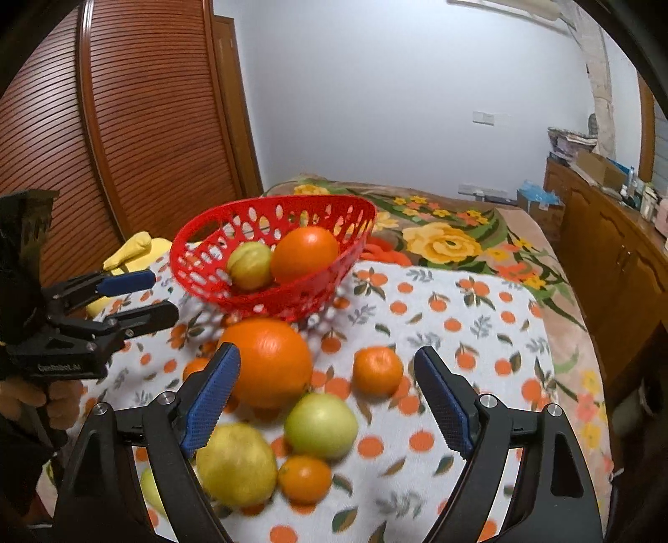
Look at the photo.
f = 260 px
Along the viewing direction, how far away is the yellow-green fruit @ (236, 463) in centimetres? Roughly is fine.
12 centimeters
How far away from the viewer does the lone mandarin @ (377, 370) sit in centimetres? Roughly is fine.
20 centimeters
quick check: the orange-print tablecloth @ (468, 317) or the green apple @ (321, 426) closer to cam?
the green apple
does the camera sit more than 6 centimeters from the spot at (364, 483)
yes
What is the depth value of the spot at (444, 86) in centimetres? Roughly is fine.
134 centimeters
